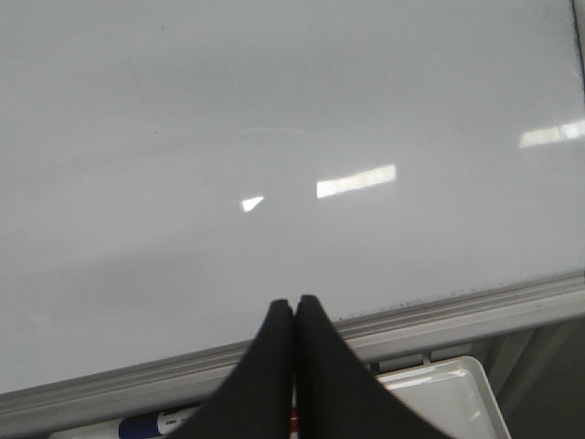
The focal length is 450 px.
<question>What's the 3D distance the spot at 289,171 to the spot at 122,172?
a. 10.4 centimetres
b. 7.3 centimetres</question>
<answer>b</answer>
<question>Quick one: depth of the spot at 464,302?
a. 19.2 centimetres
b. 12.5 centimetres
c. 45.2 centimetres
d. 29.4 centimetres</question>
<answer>a</answer>
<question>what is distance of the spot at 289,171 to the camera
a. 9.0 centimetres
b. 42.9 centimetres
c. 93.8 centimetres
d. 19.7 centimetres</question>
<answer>d</answer>
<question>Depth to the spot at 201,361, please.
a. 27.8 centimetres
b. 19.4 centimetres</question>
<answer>b</answer>
